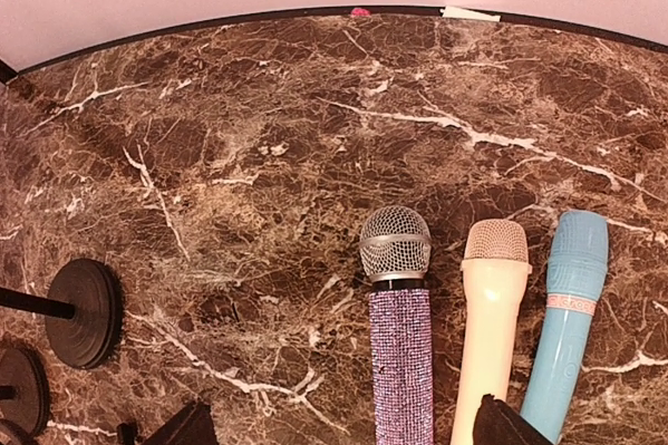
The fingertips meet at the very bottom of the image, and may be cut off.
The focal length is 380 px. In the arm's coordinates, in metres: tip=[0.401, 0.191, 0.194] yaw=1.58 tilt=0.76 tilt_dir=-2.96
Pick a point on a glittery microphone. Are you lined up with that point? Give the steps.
Glittery microphone: pixel (395, 241)
Going straight down, the gripper lands at: (382, 379)
Offset right in the image ≈ 0.011 m
Offset up in the image ≈ 0.087 m
Image right, in the arm's axes = (cos(yaw), sin(yaw)) = (cos(1.58), sin(1.58)) = (-0.009, 1.000)
Image up, in the arm's axes = (-sin(yaw), cos(yaw)) = (-1.000, -0.009)
Move = offset right * image right + offset up * image up = 0.011 * (-0.009, 1.000) + 0.087 * (-1.000, -0.009) = (-0.087, 0.010) m
New position = tip + move = (0.401, 0.191) + (-0.087, 0.010) = (0.314, 0.201) m
Length of the move = sqrt((-0.087)^2 + 0.010^2) = 0.088 m
Lined up (within 0.02 m)? 0.088 >= 0.02, so no
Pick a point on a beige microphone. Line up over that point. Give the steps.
Beige microphone: pixel (494, 265)
Going straight down, the gripper lands at: (382, 379)
Offset right in the image ≈ 0.073 m
Offset up in the image ≈ 0.068 m
Image right, in the arm's axes = (cos(yaw), sin(yaw)) = (cos(1.58), sin(1.58)) = (-0.009, 1.000)
Image up, in the arm's axes = (-sin(yaw), cos(yaw)) = (-1.000, -0.009)
Move = offset right * image right + offset up * image up = 0.073 * (-0.009, 1.000) + 0.068 * (-1.000, -0.009) = (-0.069, 0.072) m
New position = tip + move = (0.401, 0.191) + (-0.069, 0.072) = (0.332, 0.263) m
Length of the move = sqrt((-0.069)^2 + 0.072^2) = 0.100 m
Lined up to begin with (within 0.02 m)? 0.100 >= 0.02, so no
